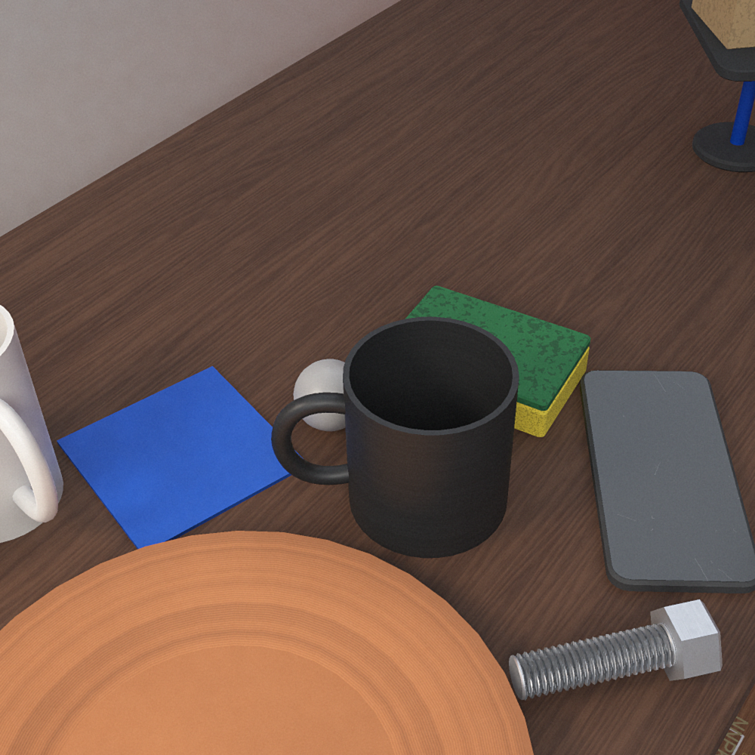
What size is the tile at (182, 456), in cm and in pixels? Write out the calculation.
True size ≈ 10.0 cm
Edge pixels: (98, 497), (263, 418)
Apparent size = sqrt((263 - 98)^2 + (497 - 418)^2) = 183 px
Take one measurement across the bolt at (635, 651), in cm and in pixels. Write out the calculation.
True size ≈ 9.2 cm
Edge pixels: (511, 678), (719, 633)
Apparent size = sqrt((719 - 511)^2 + (678 - 633)^2) = 213 px
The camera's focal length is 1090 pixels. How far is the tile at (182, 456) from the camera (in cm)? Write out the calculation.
Depth = focal length * true size / apparent size = 1090 * 10.0 / 183 = 59.6 cm
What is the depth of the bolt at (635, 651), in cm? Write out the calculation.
Depth = focal length * true size / apparent size = 1090 * 9.2 / 213 = 47.1 cm
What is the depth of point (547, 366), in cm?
60.4
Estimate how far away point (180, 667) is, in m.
0.49
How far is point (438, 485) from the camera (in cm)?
50.5
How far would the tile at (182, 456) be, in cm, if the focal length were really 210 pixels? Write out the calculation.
Depth = focal length * true size / apparent size = 210 * 10.0 / 183 = 11.5 cm
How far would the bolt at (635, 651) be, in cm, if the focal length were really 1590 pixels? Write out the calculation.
Depth = focal length * true size / apparent size = 1590 * 9.2 / 213 = 68.7 cm
